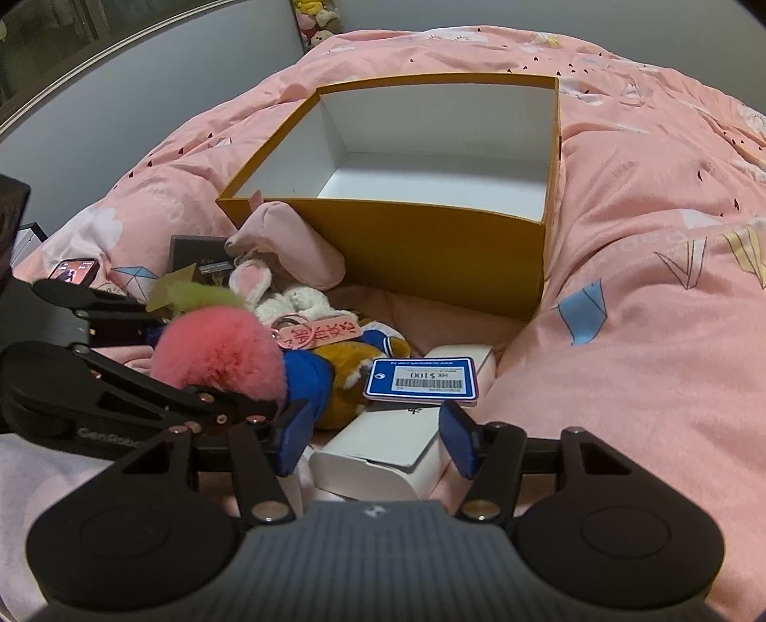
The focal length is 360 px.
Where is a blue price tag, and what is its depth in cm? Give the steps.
Pixel: (422, 381)
Opposite edges: (365, 382), (476, 379)
Span in the image = sqrt((476 - 365)^2 + (382 - 379)^2) = 111 px
Real span: about 6.1 cm
Depth = focal length * real span / span in the image = 360 * 6.1 / 111 = 19.8 cm
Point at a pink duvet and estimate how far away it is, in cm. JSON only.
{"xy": [647, 239], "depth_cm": 18.9}
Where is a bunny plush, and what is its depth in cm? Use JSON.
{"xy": [283, 297], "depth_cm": 26.2}
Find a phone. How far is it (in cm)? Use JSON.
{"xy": [74, 271], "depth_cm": 27.5}
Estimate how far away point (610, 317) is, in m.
0.175
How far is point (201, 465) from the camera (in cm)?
7.8
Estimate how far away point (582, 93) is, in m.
0.530
